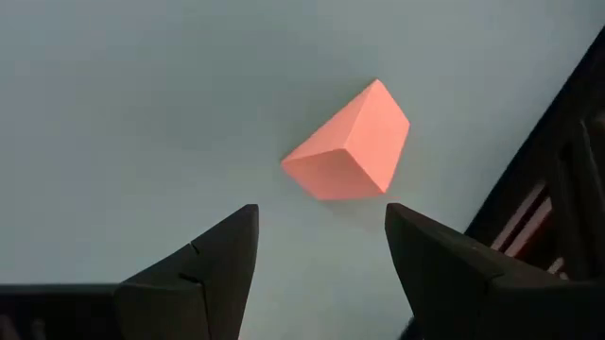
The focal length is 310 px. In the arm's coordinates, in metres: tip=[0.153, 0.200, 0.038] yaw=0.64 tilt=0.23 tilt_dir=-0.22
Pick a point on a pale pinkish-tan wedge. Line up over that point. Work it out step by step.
Pale pinkish-tan wedge: pixel (350, 142)
Going straight down, the gripper lands at: (311, 169)
Error right in the picture: about 0.012 m
Error up in the picture: about 0.019 m
Picture right, in the arm's axes = (cos(yaw), sin(yaw)) = (cos(0.64), sin(0.64)) = (0.802, 0.597)
Picture up, in the arm's axes = (-sin(yaw), cos(yaw)) = (-0.597, 0.802)
Move = error right * picture right + error up * picture up = 0.012 * (0.802, 0.597) + 0.019 * (-0.597, 0.802) = (-0.002, 0.022) m
Goal = tip + move = (0.153, 0.200) + (-0.002, 0.022) = (0.151, 0.222) m
Distance to move = sqrt((-0.002)^2 + 0.022^2) = 0.022 m
Lined up to begin with (within 0.02 m)? 0.022 >= 0.02, so no
